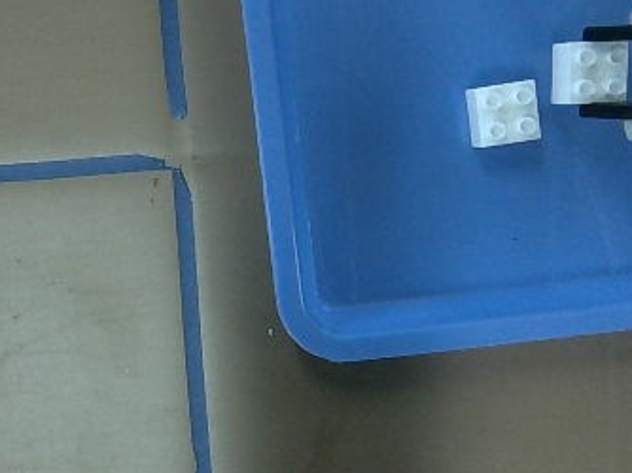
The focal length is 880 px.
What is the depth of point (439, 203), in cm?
49.5
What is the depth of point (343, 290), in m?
0.502
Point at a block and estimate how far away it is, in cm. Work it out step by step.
Location: (504, 116)
Edge pixels: (470, 118), (537, 109)
Size in the image = sqrt((537 - 470)^2 + (118 - 109)^2) = 68 px
Actual size: about 3.6 cm
Distance = focal length * actual size / size in the image = 880 * 3.6 / 68 = 46.6 cm
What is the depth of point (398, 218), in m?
0.497
